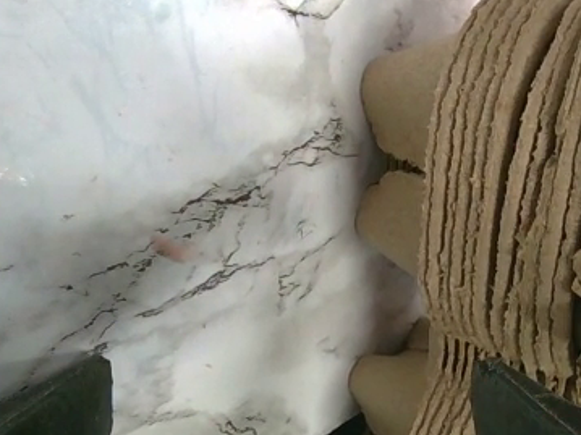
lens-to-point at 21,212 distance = 12.9 centimeters
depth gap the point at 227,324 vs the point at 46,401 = 6.8 centimeters
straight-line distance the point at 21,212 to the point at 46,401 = 3.9 centimeters
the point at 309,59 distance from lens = 18.3 centimeters
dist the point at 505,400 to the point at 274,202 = 9.0 centimeters
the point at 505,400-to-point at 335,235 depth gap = 9.2 centimeters
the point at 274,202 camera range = 18.4 centimeters
